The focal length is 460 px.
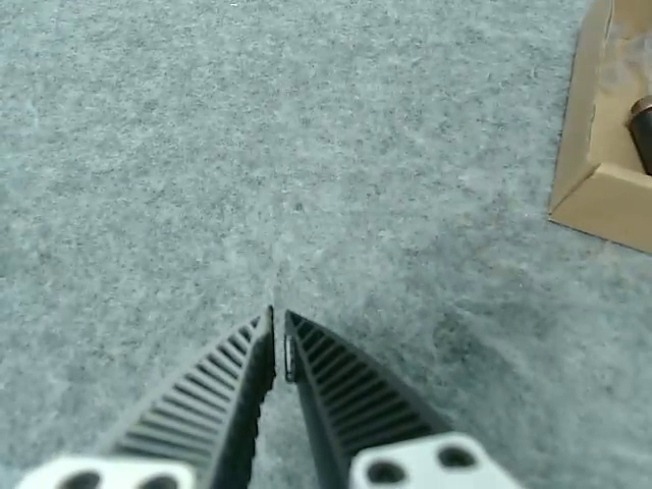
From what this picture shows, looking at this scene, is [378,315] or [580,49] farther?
[580,49]

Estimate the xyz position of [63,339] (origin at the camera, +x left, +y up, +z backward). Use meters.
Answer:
(0.098, -0.034, -0.173)

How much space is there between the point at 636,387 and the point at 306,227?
5.44 inches

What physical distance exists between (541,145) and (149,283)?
0.19 metres

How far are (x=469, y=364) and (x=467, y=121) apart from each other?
0.12m

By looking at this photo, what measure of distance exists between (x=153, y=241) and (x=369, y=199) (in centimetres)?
9.2

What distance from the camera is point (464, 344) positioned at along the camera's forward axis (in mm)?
176

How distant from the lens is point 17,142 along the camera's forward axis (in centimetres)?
21.8

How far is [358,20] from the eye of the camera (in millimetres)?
250

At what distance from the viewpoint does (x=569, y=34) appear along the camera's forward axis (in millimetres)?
254

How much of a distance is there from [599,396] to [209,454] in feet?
0.50

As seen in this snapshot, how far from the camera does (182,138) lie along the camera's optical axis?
0.702 feet

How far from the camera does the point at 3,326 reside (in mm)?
179

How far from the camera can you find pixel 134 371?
16.7cm

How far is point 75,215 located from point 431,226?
15.3 cm

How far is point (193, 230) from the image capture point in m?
0.19

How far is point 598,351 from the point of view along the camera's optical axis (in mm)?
175

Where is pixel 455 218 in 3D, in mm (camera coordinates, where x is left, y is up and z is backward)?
(-56, 13, -198)

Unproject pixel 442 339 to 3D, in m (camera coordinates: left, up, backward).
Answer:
(-0.045, -0.035, -0.177)
